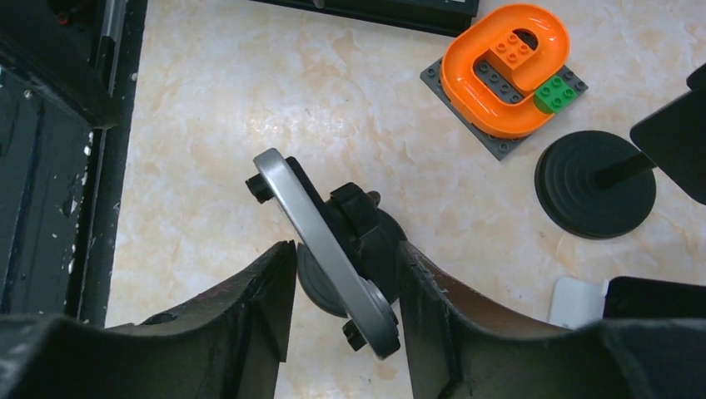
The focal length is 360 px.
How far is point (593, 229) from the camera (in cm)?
34.5
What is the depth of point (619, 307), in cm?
28.6
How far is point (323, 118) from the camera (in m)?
0.395
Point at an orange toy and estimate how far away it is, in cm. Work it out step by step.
Location: (491, 43)
Opposite edges: (445, 53), (547, 79)
Apparent size = √((547 - 445)² + (79 - 53)²) = 105 px
Physical size ≈ 10.7 cm
Distance = focal length · physical size / apparent size = 360 · 10.7 / 105 = 36.7 cm
